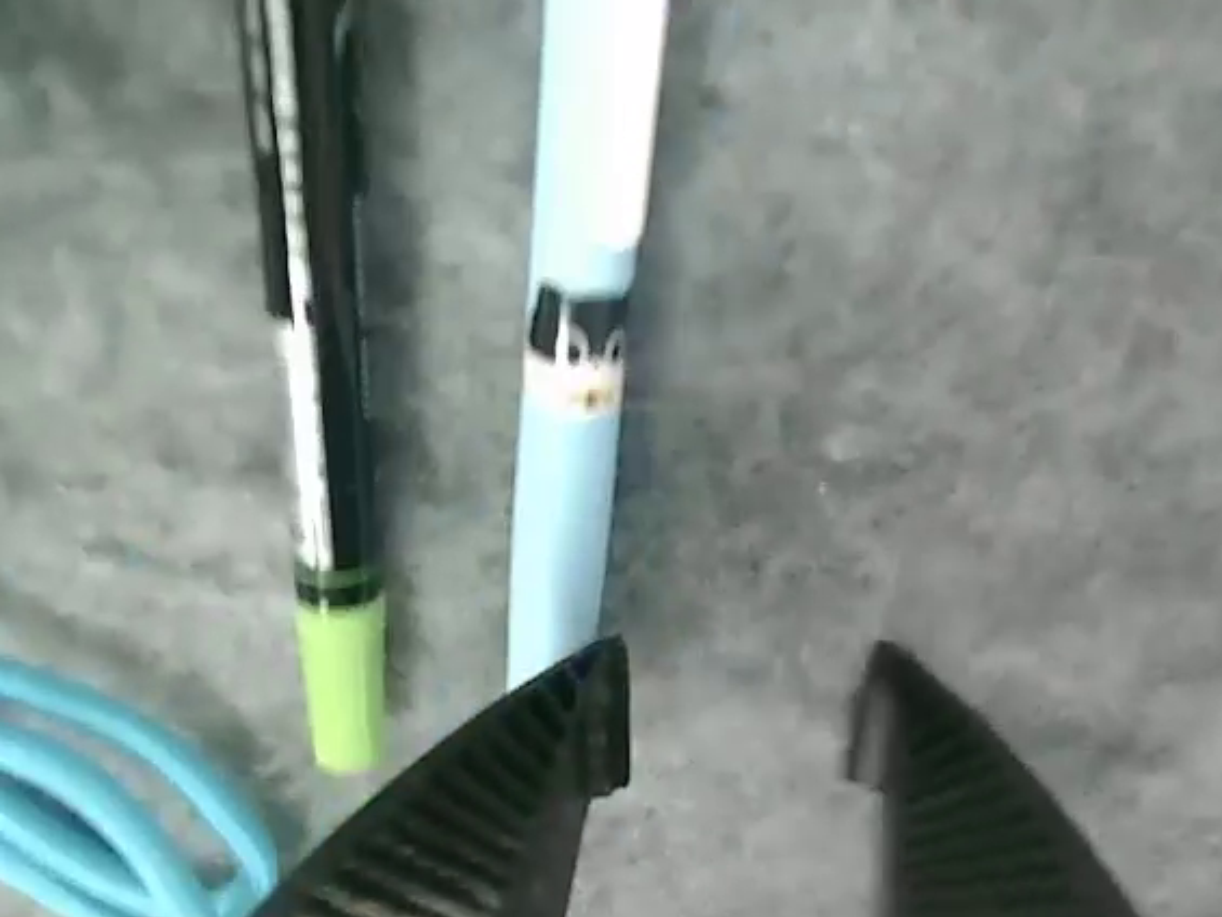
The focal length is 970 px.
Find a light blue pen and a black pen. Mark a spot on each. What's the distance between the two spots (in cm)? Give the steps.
Light blue pen: at (602, 44), depth ≈ 9.1 cm
Black pen: at (299, 44), depth ≈ 8.9 cm
Gap across the image ≈ 2.7 cm
Depth gap = 9.1 − 8.9 = 0.2 cm
Distance = √(gap across the image² + depth gap²) = √(2.7² + 0.2²) = 2.7 cm
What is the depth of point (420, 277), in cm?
10.7
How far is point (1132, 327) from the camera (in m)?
0.108
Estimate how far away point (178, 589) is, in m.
0.124
